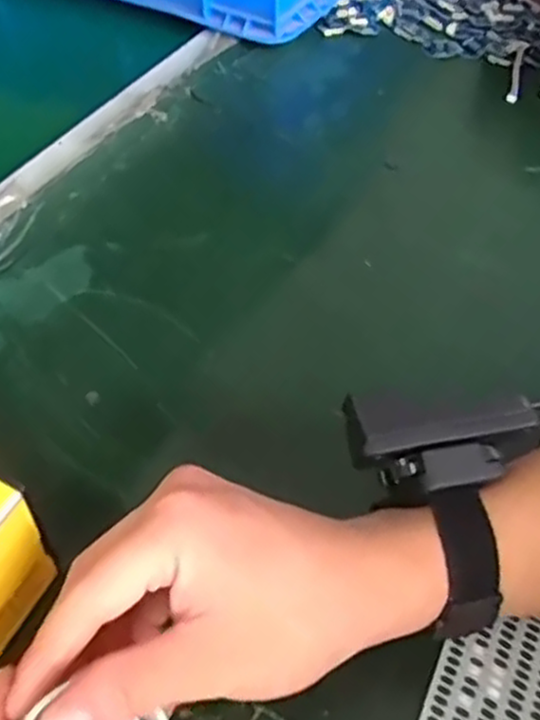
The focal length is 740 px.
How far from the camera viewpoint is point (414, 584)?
27.6 centimetres

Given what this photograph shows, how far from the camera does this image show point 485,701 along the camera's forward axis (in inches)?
12.23

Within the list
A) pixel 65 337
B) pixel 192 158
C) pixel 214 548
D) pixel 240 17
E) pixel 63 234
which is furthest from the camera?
pixel 240 17

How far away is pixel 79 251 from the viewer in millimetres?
474

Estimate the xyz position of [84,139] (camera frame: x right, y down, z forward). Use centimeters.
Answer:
(-13.7, -16.3, 52.8)

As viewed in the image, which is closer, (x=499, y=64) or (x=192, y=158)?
(x=192, y=158)

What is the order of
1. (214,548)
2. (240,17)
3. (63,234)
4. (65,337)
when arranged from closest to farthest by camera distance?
(214,548) < (65,337) < (63,234) < (240,17)

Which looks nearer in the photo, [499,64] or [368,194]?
[368,194]

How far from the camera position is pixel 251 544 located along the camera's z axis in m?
0.260

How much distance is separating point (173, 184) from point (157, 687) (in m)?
0.356

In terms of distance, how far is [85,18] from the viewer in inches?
29.71

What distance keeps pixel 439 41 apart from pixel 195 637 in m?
0.563

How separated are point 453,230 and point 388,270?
68 mm

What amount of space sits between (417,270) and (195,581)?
27.5 cm

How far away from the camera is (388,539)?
28.6cm

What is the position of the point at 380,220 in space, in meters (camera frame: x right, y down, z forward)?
(0.074, -0.094, 0.488)

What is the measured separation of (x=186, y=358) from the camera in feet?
1.390

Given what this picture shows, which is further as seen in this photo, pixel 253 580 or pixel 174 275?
pixel 174 275

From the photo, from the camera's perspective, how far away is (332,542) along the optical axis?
0.280 metres

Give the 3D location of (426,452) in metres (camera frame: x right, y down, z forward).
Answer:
(0.059, 0.034, 0.285)

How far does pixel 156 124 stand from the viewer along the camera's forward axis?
0.551 meters

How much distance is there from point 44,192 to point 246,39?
25.3 cm

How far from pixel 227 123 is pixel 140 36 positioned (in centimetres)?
25.4
